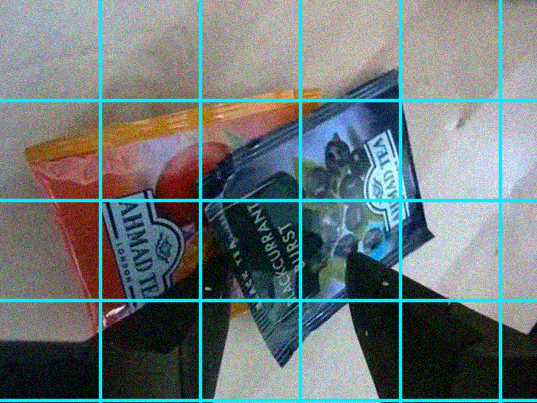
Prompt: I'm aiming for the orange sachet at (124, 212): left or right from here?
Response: Left

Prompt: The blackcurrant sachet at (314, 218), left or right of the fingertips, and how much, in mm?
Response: 10 mm to the right

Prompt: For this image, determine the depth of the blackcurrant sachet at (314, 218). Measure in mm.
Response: About 103 mm

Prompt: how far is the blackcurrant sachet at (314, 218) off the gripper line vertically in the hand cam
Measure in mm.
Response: 17 mm up

